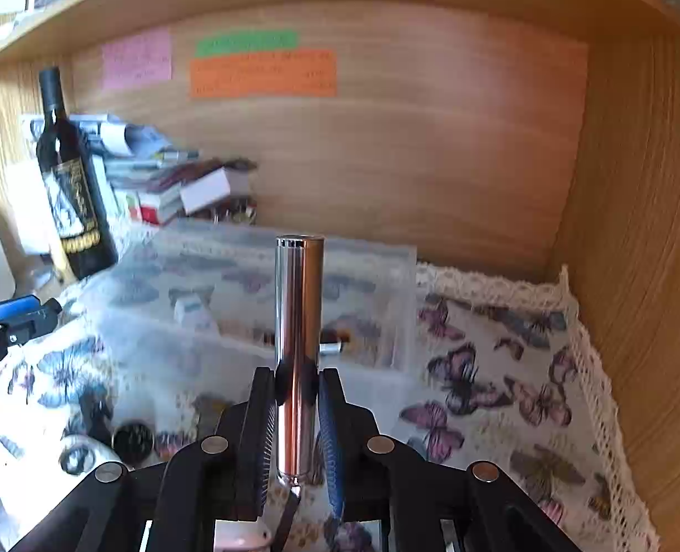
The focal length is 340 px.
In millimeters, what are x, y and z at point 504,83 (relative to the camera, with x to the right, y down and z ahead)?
(203, -229, 327)

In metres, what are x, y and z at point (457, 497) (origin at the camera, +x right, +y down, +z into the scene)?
(0.028, 0.049, 0.063)

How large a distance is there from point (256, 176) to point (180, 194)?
109 millimetres

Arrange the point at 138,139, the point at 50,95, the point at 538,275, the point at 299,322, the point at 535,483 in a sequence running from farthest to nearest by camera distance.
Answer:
the point at 538,275 > the point at 138,139 > the point at 50,95 > the point at 535,483 > the point at 299,322

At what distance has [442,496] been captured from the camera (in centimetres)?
6.3

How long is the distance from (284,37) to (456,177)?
0.275 meters

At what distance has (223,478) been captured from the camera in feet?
0.211

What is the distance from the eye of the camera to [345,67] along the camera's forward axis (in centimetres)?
36.0

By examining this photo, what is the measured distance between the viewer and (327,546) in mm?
155

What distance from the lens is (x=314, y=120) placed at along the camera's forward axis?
40.2 cm

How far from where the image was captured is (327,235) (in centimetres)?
48.0

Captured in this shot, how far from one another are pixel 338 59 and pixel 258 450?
41.5cm

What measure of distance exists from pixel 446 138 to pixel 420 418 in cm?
31.6

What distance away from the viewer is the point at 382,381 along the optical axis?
185 millimetres

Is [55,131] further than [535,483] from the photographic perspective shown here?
Yes

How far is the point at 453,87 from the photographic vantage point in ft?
1.137

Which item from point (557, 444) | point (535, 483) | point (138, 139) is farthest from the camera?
point (138, 139)

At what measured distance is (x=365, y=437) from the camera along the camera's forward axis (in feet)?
0.265

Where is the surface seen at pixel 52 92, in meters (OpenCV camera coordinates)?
(-0.322, -0.227, 0.250)

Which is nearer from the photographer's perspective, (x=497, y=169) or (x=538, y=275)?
(x=497, y=169)

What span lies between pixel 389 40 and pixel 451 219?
0.784ft

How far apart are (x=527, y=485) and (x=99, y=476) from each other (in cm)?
23.7

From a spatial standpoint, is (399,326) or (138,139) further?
(138,139)
